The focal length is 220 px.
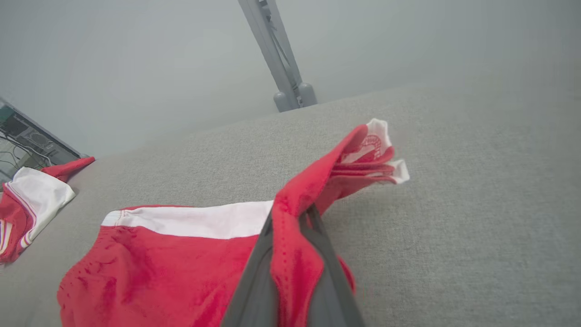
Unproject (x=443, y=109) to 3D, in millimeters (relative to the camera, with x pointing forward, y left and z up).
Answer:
(261, -181, 64)

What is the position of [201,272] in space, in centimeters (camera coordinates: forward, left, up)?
(18.1, 7.1, -8.8)

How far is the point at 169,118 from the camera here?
75.8 centimetres

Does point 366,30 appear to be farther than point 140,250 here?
Yes

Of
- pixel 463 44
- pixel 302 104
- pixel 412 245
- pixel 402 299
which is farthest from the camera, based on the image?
pixel 302 104

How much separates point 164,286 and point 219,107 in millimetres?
605

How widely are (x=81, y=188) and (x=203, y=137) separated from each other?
0.275 m

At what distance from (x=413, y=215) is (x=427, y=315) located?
72mm

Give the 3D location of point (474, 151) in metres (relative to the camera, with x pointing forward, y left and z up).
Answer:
(0.209, -0.176, 0.012)

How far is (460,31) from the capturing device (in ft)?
1.553

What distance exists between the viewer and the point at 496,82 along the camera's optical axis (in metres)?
0.268

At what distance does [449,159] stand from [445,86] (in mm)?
137

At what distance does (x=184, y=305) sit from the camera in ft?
0.539

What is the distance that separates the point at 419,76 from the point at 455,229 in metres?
0.525

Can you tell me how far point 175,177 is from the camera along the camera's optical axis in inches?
12.96

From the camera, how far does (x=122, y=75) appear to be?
0.641 meters

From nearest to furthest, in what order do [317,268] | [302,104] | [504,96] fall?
1. [317,268]
2. [504,96]
3. [302,104]

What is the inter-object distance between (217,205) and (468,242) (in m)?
0.237

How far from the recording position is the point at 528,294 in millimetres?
130

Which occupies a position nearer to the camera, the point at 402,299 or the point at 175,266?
the point at 402,299

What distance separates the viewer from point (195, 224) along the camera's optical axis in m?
0.221

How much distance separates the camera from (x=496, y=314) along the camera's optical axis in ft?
0.423

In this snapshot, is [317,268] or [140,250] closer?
[317,268]
